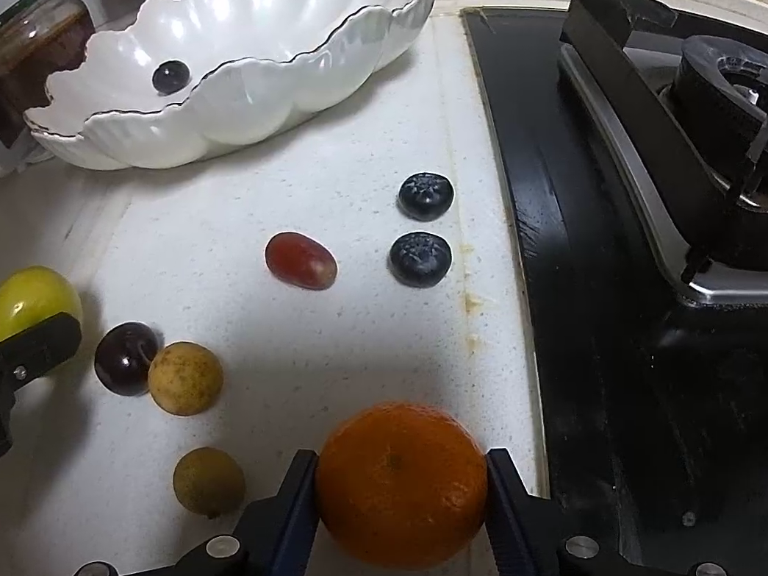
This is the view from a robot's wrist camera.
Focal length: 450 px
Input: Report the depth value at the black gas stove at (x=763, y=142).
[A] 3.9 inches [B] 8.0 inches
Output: A
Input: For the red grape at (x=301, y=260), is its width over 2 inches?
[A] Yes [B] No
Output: B
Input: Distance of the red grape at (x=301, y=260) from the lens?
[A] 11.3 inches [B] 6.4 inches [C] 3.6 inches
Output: B
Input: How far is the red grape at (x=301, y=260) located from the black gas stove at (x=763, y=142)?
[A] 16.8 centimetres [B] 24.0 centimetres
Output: A
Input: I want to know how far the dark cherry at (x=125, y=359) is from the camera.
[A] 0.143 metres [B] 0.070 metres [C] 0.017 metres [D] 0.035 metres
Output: A
